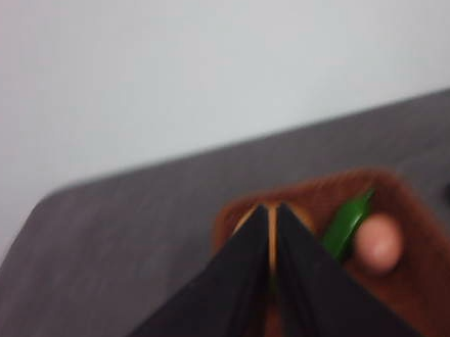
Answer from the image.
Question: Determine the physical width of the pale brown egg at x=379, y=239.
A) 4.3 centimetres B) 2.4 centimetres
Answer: A) 4.3 centimetres

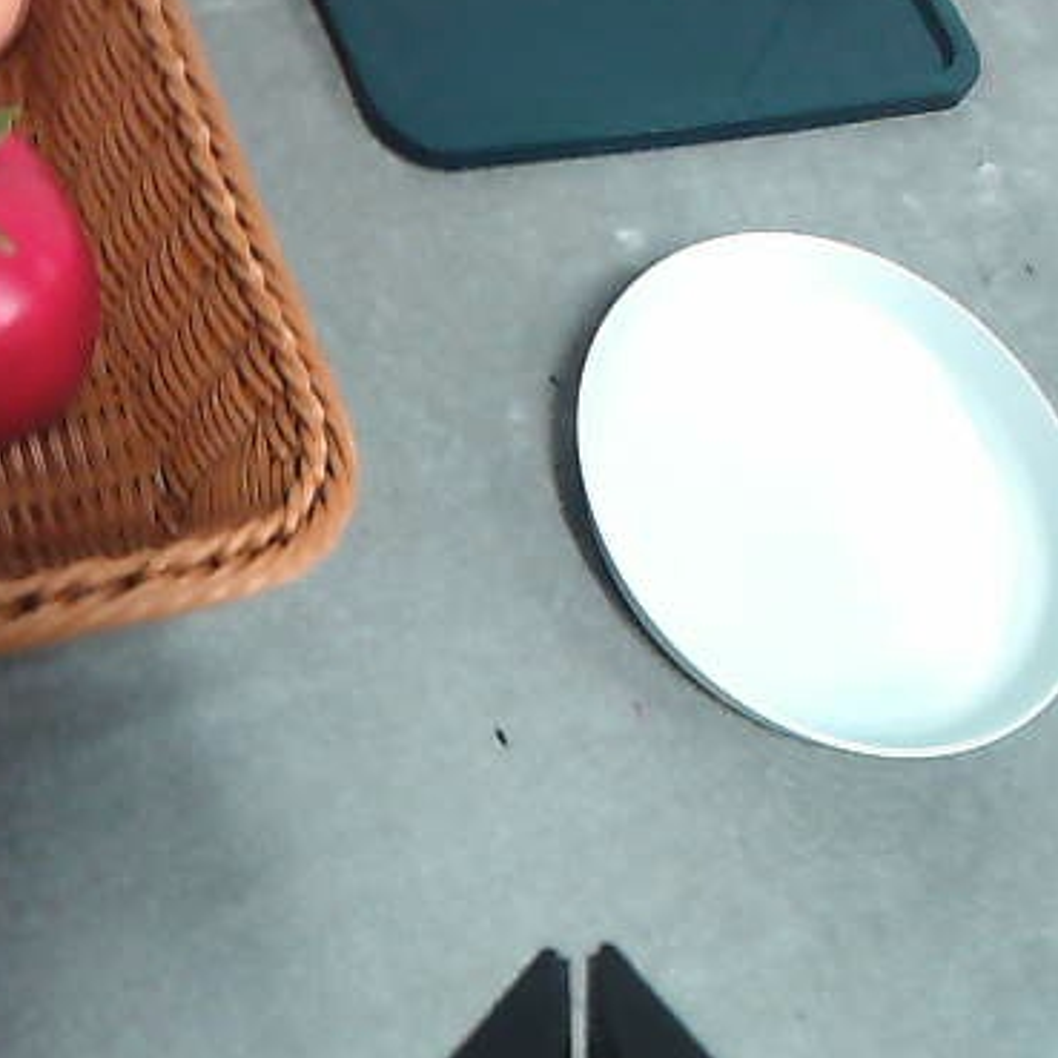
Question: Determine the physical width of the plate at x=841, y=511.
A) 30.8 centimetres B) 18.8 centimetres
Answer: B) 18.8 centimetres

